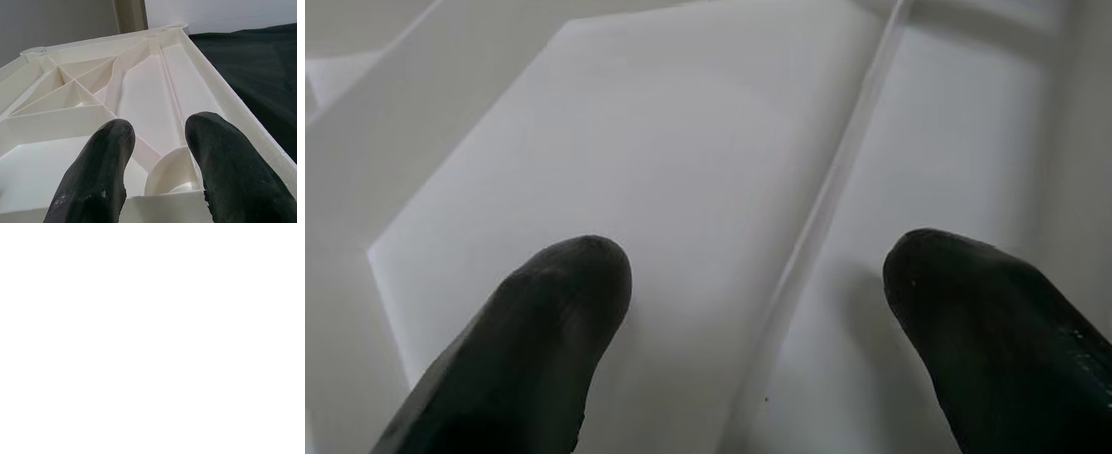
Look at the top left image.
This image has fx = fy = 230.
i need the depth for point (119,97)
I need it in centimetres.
About 25.0 centimetres
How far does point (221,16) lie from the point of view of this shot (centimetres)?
About 45.4 centimetres
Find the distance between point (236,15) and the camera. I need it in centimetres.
About 44.7 centimetres
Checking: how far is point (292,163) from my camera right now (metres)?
About 0.122 metres
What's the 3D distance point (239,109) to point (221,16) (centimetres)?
About 33.5 centimetres
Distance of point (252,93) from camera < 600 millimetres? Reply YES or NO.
YES
